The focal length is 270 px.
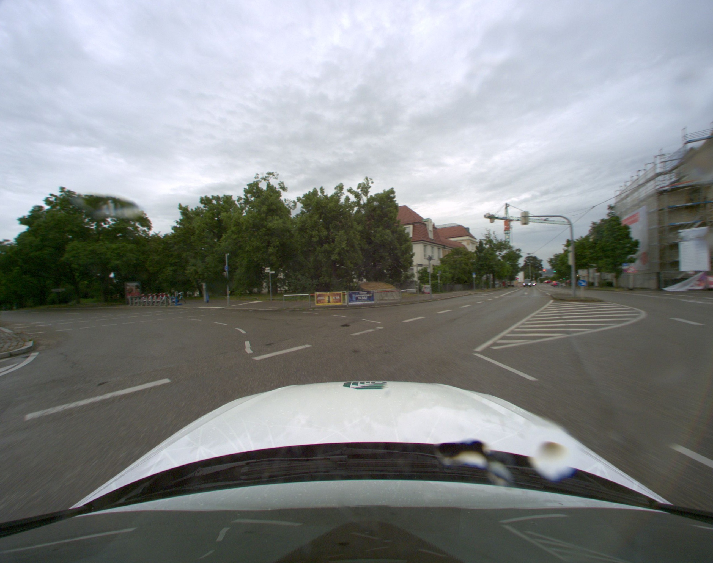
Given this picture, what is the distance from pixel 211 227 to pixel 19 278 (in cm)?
5043

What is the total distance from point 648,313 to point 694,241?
28769 mm

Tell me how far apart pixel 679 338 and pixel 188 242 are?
44209mm

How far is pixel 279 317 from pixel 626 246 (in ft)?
137

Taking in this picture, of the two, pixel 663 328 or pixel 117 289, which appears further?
pixel 117 289

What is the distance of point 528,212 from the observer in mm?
19687

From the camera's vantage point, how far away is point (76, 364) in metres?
5.64

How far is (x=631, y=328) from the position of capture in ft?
24.1

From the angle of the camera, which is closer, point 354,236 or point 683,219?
point 354,236

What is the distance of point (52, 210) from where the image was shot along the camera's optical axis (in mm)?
29413

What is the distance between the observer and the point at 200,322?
12121 millimetres

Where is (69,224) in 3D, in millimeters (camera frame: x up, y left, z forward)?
(5890, 31339, 28650)

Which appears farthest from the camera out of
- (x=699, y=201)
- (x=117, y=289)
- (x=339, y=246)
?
(x=117, y=289)

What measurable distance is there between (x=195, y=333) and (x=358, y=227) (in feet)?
65.2

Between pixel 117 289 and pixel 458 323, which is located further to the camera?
pixel 117 289

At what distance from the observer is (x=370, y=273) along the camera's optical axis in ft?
101

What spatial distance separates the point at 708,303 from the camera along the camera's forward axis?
1378cm

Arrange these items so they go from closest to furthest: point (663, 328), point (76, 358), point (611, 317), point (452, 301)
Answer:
point (76, 358), point (663, 328), point (611, 317), point (452, 301)

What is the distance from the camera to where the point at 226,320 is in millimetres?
12835

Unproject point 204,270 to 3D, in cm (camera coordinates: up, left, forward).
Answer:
(101, 1745, 2961)

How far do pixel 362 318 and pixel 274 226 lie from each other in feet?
58.2

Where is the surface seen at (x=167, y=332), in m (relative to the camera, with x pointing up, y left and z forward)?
(-1.86, 6.95, 9.55)

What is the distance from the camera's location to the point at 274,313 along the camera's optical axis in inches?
618
